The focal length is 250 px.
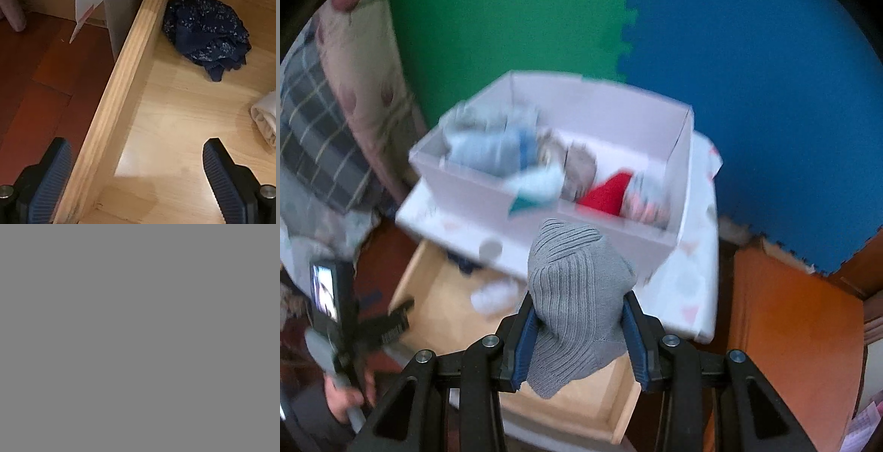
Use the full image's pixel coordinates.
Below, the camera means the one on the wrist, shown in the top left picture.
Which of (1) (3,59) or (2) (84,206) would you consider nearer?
(2) (84,206)

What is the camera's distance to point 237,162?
22.5 cm

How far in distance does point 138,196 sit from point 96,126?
0.092 m

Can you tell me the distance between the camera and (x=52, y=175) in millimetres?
89

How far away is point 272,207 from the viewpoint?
69 mm

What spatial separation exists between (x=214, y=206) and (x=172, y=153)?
6.5cm

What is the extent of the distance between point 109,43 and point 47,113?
229mm

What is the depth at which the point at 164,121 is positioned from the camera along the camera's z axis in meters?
0.233

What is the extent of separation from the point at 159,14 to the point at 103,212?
0.176m

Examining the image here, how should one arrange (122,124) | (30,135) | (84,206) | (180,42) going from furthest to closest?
1. (30,135)
2. (180,42)
3. (122,124)
4. (84,206)

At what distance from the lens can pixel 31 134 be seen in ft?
1.807

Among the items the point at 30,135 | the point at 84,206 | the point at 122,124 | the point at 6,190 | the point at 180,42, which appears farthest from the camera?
the point at 30,135

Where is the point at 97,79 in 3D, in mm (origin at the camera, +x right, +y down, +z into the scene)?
(-94, -76, 586)

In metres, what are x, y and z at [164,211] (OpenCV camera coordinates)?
(0.023, 0.089, 0.213)

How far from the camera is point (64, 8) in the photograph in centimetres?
57.2

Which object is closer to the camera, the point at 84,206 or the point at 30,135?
the point at 84,206

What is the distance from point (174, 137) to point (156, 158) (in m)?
0.026

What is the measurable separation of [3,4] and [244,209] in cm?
59.4

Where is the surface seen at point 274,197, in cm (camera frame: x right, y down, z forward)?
(4.5, 3.0, 7.3)

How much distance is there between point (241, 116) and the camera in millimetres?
236

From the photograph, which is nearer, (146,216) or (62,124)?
(146,216)

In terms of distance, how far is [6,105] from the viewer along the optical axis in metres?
0.566

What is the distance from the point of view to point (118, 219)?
202 mm
